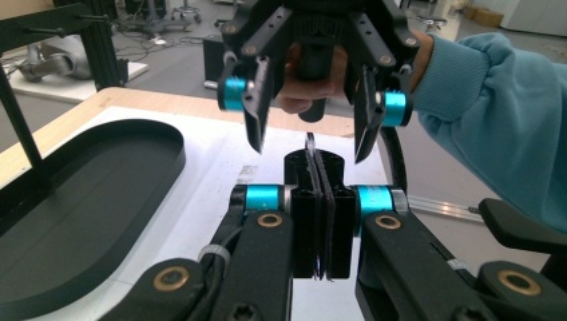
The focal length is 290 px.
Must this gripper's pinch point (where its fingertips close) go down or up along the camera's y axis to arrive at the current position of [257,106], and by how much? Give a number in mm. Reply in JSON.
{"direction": "up", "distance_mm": 34}

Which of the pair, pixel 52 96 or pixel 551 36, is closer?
pixel 52 96

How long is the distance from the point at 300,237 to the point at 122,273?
276 millimetres

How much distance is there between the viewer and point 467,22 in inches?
150.89

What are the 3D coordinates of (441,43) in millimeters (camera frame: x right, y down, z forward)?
(128, -95, 233)

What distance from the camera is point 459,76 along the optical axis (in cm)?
23.8

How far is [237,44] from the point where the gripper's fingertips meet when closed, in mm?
91

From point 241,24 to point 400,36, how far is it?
87mm

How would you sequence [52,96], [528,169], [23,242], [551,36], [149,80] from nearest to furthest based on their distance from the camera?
1. [528,169]
2. [23,242]
3. [52,96]
4. [149,80]
5. [551,36]

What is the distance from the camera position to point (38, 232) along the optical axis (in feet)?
1.02

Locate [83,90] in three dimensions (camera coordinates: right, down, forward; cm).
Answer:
(-130.3, -45.8, 187.5)

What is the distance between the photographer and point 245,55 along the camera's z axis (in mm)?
148

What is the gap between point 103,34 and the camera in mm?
1142

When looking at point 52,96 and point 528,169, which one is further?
point 52,96

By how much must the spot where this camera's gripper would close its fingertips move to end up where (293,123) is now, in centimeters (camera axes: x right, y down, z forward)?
(1.0, -8.0, 45.6)

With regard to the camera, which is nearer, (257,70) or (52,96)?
(257,70)

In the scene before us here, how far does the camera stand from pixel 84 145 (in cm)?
42.0

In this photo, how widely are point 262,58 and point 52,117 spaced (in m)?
2.02

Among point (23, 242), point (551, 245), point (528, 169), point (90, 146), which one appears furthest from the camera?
point (90, 146)

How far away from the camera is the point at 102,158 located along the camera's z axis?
41.9 cm

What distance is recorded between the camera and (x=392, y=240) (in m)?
0.06

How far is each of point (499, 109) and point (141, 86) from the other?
2232mm

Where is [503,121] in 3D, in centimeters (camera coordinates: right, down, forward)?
(18.1, -3.2, 23.7)

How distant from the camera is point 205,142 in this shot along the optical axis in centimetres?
47.3

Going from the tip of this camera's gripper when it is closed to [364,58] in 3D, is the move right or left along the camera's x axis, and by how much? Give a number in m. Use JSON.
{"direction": "right", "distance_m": 0.035}

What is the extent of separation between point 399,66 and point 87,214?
361mm

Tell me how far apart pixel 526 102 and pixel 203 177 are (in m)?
0.36
